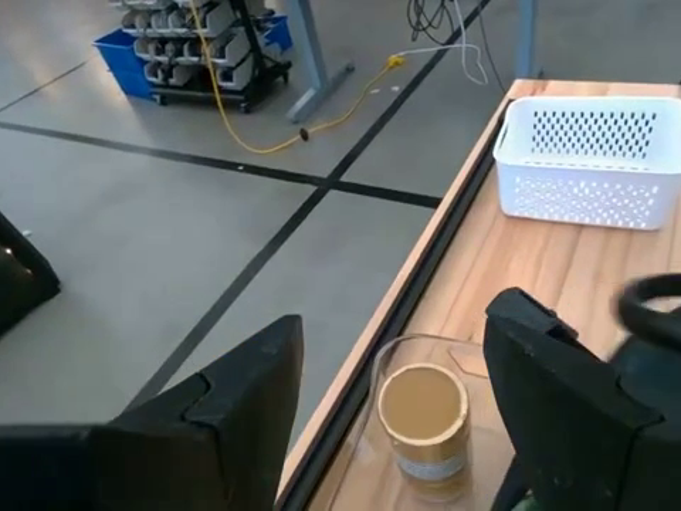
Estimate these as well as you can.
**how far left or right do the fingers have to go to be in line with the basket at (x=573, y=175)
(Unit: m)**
Should be 0.217m to the right.

